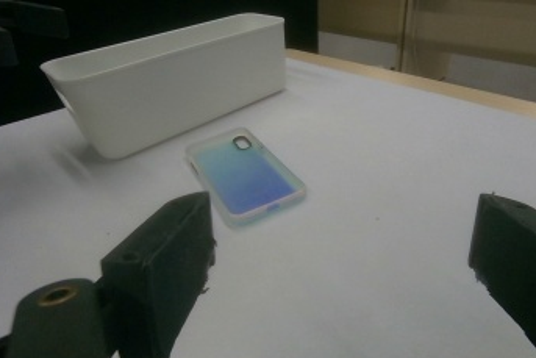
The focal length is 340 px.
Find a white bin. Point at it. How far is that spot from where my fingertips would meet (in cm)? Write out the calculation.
Where the fingertips would meet: pixel (337, 207), depth ≈ 11.2 cm
White bin: pixel (144, 88), depth ≈ 34.8 cm
Ahead = object depth - fingertip depth = 34.8 - 11.2 = 23.6 cm
Right of the fingertips ≈ -17.9 cm
Down from the fingertips ≈ -10.8 cm
Distance = √(ahead² + right² + down²) = √(23.6² + (-17.9)² + (-10.8)²) = 31.5 cm
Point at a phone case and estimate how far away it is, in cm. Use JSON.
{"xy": [252, 185], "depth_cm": 32.0}
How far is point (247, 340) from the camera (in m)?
0.200
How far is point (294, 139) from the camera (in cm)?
38.3
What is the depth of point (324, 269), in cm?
23.7
